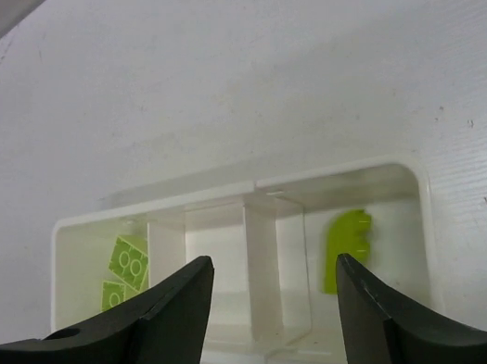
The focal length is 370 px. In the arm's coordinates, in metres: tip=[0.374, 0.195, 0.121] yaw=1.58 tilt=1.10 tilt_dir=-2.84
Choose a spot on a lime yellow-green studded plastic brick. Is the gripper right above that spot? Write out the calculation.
Lime yellow-green studded plastic brick: pixel (347, 232)
Going straight down, the gripper lands at: (355, 265)
Error right in the picture ~ -0.003 m
Error up in the picture ~ 0.020 m
Picture right, in the arm's axes = (cos(yaw), sin(yaw)) = (cos(1.58), sin(1.58)) = (-0.009, 1.000)
Picture up, in the arm's axes = (-sin(yaw), cos(yaw)) = (-1.000, -0.009)
Move = error right * picture right + error up * picture up = -0.003 * (-0.009, 1.000) + 0.020 * (-1.000, -0.009) = (-0.020, -0.003) m
Goal = tip + move = (0.374, 0.195) + (-0.020, -0.003) = (0.354, 0.192) m
Length of the move = sqrt((-0.020)**2 + (-0.003)**2) = 0.02022 m
Lined up (within 0.02 m)? 0.02022 >= 0.02, so no
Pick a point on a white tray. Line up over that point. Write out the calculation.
White tray: pixel (261, 229)
Going straight down, the gripper lands at: (355, 265)
Error right in the picture ~ -0.054 m
Error up in the picture ~ 0.024 m
Picture right, in the arm's axes = (cos(yaw), sin(yaw)) = (cos(1.58), sin(1.58)) = (-0.009, 1.000)
Picture up, in the arm's axes = (-sin(yaw), cos(yaw)) = (-1.000, -0.009)
Move = error right * picture right + error up * picture up = -0.054 * (-0.009, 1.000) + 0.024 * (-1.000, -0.009) = (-0.024, -0.054) m
Goal = tip + move = (0.374, 0.195) + (-0.024, -0.054) = (0.350, 0.141) m
Length of the move = sqrt((-0.024)**2 + (-0.054)**2) = 0.059 m
Lined up before moving (within 0.02 m)? 0.059 >= 0.02, so no
